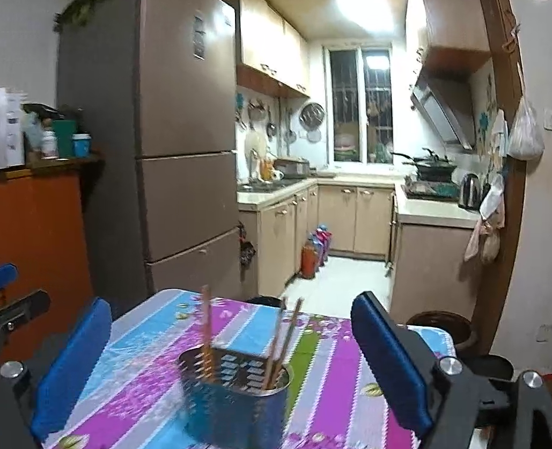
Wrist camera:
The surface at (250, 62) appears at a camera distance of one hundred ninety-nine centimetres.
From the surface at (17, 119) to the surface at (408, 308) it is two hundred centimetres.
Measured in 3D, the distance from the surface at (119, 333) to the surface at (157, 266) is forty-one centimetres.
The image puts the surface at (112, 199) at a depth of one hundred five centimetres.
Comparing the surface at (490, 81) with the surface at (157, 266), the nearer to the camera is the surface at (157, 266).
